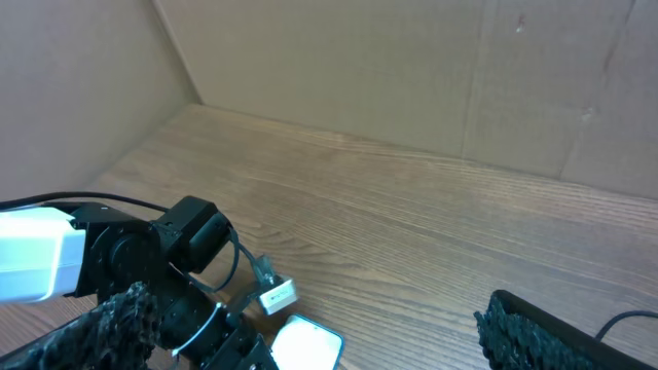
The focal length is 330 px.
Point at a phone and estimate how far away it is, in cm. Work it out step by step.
Position in the image: (306, 347)
Edges: (273, 342), (342, 342)
Size in the image = 342 - 273 = 69 px
True size: about 8.5 cm
Depth = focal length * true size / size in the image = 330 * 8.5 / 69 = 40.7 cm
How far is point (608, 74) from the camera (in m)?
0.390
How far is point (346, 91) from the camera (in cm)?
61.5
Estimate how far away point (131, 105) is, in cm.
80.4
